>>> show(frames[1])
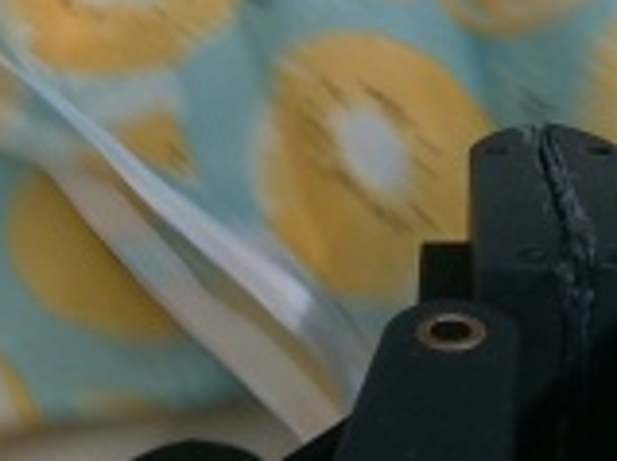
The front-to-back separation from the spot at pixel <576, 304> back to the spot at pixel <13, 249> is 9 cm.
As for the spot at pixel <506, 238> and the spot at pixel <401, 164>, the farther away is the spot at pixel <401, 164>.
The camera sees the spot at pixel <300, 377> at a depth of 15 cm.
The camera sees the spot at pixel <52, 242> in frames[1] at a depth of 17 cm.
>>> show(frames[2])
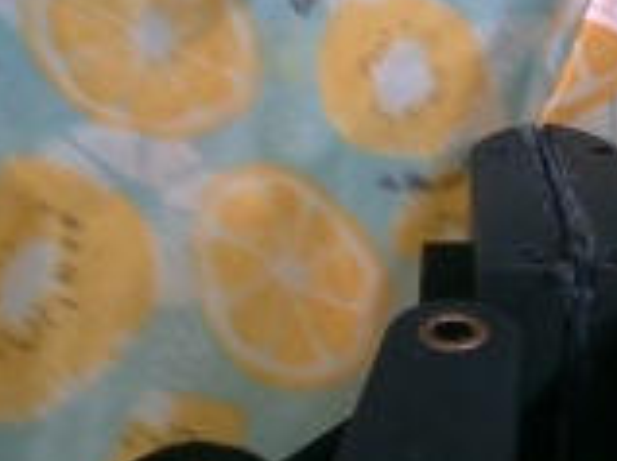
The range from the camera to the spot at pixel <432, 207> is 19 cm.
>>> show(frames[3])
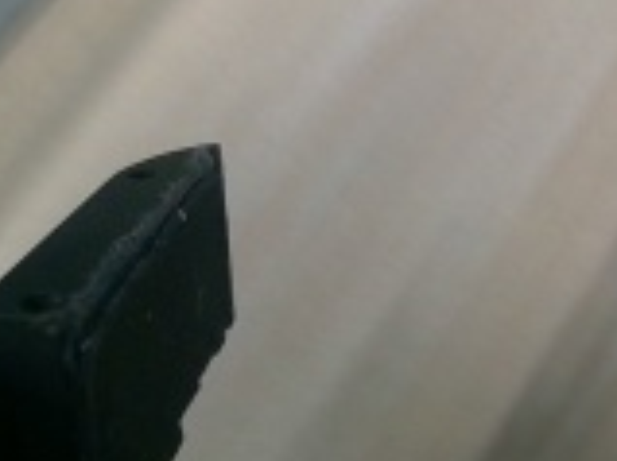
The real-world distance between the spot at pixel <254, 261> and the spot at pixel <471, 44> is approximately 5 cm.
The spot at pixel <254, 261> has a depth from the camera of 14 cm.
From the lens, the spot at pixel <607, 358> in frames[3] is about 13 cm away.
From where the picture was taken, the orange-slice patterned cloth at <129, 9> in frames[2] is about 21 cm away.
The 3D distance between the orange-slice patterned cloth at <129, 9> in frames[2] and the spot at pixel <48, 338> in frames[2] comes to 8 cm.
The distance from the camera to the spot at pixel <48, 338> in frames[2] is 18 cm.
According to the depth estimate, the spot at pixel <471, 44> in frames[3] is 15 cm from the camera.
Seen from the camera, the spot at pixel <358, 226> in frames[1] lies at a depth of 16 cm.
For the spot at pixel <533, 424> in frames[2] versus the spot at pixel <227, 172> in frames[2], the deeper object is the spot at pixel <227, 172> in frames[2].
